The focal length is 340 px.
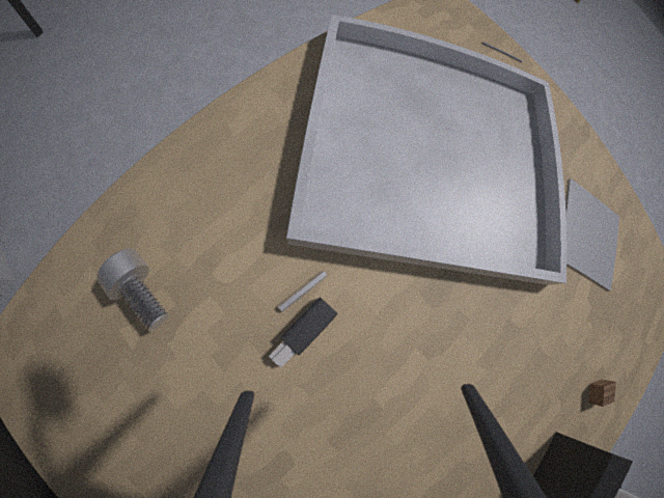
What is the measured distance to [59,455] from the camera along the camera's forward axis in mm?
191

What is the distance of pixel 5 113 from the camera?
0.999 meters

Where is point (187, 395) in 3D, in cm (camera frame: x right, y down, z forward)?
(-10.8, 11.0, 21.9)

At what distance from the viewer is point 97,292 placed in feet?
0.729

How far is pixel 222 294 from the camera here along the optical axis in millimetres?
235

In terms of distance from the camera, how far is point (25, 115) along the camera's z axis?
1.013m

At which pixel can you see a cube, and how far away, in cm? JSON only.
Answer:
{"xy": [602, 392], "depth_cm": 23.8}

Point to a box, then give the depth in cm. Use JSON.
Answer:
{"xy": [580, 470], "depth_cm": 18.9}

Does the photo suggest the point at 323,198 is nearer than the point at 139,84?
Yes

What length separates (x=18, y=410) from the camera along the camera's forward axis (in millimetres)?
191

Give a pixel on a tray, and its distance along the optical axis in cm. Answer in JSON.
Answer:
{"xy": [431, 158], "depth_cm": 26.8}

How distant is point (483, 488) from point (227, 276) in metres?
0.292

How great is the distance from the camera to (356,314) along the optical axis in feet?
0.799

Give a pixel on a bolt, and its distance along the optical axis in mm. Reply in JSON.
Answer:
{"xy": [130, 283], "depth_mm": 202}

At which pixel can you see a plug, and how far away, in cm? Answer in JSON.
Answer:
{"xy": [303, 331], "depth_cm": 22.5}

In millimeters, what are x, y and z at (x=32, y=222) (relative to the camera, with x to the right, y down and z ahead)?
(-1186, -105, 958)

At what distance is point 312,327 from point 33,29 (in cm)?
216.3

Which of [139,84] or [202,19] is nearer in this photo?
[139,84]

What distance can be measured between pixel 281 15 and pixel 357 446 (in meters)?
1.555

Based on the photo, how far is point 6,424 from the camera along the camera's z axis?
7.29 inches

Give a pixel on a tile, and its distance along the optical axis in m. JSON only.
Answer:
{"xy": [590, 236], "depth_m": 0.279}

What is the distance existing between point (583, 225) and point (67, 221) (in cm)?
142.9
